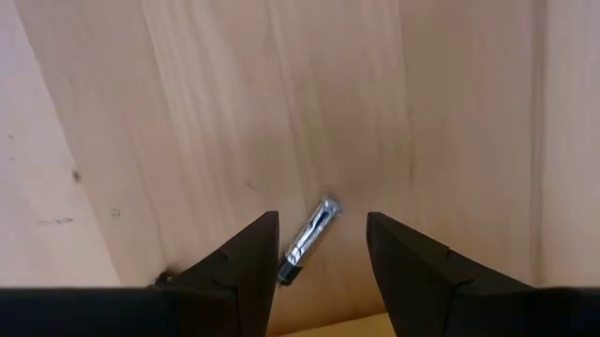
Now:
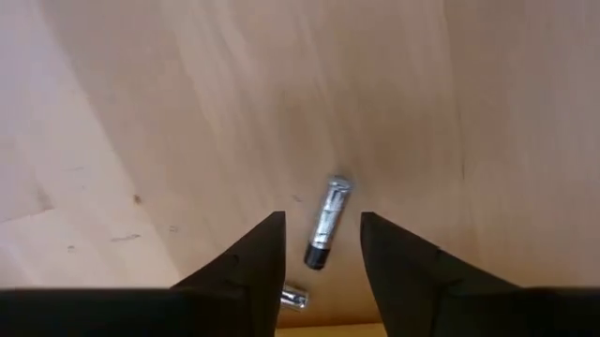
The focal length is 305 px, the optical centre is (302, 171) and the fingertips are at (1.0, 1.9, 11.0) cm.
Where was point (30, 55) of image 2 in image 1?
out of view
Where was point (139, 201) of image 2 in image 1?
[78, 180]
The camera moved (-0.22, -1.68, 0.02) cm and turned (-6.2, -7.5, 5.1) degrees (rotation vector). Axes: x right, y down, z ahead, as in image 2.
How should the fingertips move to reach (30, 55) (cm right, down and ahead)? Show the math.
In image 1: out of view, so can't triangulate
Estimated depth ~ 11.9 cm
Right of the camera ~ -10.8 cm
Down from the camera ~ -4.6 cm
Offset = (right, down, depth) - fingertips = (-10.8, -4.6, 11.9) - (1.0, 1.9, 11.0) = (-11.8, -6.5, 0.9) cm
Would closing now pinch that exact spot? no
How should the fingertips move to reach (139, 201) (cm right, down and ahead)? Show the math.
In image 1: (78, 180)
Lens distortion: small
With the camera's turn undone = (78, 180) rotated by (6.2, 7.5, -5.1) degrees = (135, 164)
Shift in y = 164 - 201 = -37 px
Pixels from centre = 164 - 171 = -7 px
Depth = (focal length * move down - pixels from centre * move ahead) / shift = (305 * (-1.68) - (-7) * 0.02) / (-37) = (-512.4 - (-0.14)) / (-37) = -512.26 / (-37) = 13.8 cm
Right of the camera = (x - centre x) * depth / focal length = (139 - 302) * 13.8 / 305 = -7.4 cm
Down from the camera = (y - centre y) * depth / focal length = (201 - 171) * 13.8 / 305 = 1.4 cm
Offset = (right, down, depth) - fingertips = (-7.4, 1.4, 13.8) - (1.0, 1.9, 11.0) = (-8.4, -0.5, 2.8) cm
Would closing now pinch that exact spot? no
